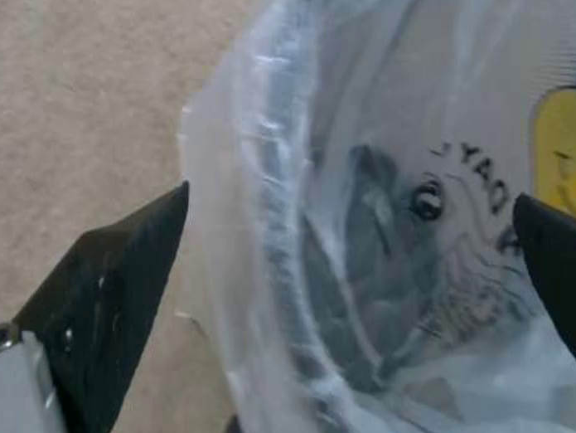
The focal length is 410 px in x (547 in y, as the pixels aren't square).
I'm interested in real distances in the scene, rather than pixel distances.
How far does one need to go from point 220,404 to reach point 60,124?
24.1 cm

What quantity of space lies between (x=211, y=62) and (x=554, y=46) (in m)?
0.30

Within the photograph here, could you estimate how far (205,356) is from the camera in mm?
383

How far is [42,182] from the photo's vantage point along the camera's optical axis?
370mm

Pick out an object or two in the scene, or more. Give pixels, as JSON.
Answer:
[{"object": "clear crinkled liner", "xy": [288, 179]}]

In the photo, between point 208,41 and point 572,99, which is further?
point 208,41

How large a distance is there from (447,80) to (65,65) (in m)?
0.34

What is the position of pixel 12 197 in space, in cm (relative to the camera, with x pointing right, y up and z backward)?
(-23.9, 1.2, -36.6)

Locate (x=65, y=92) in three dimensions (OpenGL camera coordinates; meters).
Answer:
(-0.205, 0.086, -0.386)

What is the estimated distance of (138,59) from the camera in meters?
0.40

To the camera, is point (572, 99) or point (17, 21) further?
point (17, 21)

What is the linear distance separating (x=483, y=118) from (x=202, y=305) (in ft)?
0.91

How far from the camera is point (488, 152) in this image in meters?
0.30

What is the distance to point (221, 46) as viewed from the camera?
0.41 m

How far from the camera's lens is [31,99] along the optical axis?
15.06 inches

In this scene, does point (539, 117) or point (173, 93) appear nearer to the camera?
point (539, 117)

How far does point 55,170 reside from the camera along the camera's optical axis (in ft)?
1.22

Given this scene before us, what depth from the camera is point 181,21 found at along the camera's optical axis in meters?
0.41
